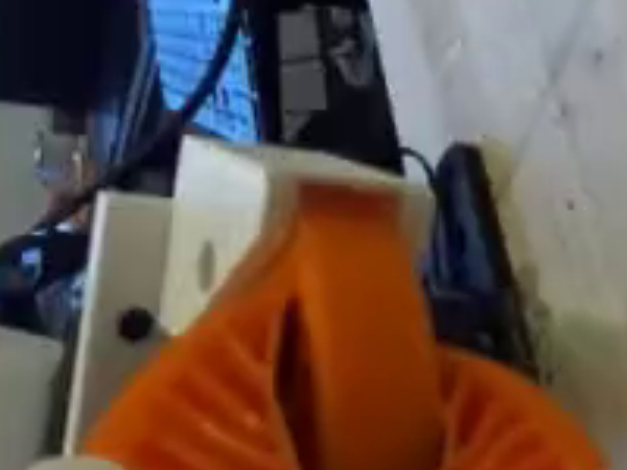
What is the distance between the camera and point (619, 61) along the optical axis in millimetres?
426

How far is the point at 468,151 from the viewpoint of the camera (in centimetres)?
51.6

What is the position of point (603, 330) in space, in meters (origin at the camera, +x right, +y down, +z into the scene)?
(0.106, 0.035, 0.415)

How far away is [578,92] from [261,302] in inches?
11.65

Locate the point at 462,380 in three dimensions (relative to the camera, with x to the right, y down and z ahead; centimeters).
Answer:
(2.3, 2.3, 17.7)

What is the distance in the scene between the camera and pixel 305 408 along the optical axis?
175 millimetres

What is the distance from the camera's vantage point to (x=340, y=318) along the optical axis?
17.8 centimetres

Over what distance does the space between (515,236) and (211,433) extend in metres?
0.34

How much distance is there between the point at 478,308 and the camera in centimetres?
48.2

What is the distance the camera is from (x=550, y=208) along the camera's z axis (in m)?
0.46

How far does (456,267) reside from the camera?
0.51m

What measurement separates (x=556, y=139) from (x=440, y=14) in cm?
14.6

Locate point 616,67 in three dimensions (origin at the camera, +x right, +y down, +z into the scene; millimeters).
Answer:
(111, -61, 425)

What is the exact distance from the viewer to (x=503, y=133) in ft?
1.66

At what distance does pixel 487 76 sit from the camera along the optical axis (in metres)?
0.53

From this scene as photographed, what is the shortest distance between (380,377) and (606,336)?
25.8 cm
